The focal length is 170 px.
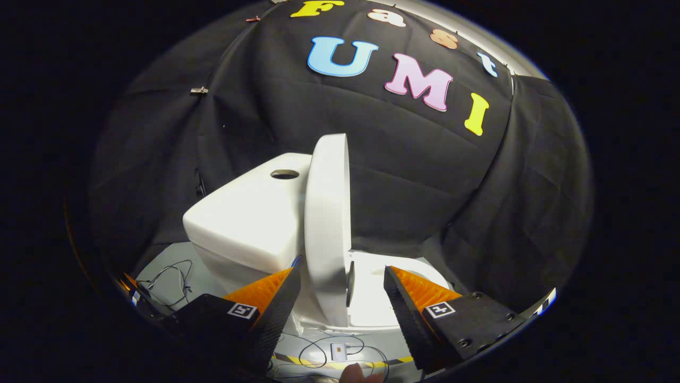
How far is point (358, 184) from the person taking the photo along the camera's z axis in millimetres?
850

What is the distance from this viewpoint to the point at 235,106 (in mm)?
599

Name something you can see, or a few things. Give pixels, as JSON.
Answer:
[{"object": "tank", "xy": [245, 223]}, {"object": "small white box", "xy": [339, 351]}]

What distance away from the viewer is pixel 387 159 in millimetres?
788

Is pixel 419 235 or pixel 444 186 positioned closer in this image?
pixel 444 186

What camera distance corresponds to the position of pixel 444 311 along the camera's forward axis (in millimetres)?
60

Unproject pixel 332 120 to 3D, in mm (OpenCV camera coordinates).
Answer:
(-52, -388, 683)

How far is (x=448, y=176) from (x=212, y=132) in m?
1.297

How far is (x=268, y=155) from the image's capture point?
747mm

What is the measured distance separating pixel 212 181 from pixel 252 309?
3.326ft

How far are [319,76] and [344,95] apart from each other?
0.158 metres

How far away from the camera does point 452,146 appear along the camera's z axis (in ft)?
2.482

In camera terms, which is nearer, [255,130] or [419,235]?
[255,130]

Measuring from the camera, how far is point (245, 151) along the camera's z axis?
72.5 centimetres

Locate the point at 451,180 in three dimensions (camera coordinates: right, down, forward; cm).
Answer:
(61.3, -11.9, 86.0)

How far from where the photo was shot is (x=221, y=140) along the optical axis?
675 millimetres

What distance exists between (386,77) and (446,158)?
0.561 m

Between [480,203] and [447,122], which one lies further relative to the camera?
[480,203]
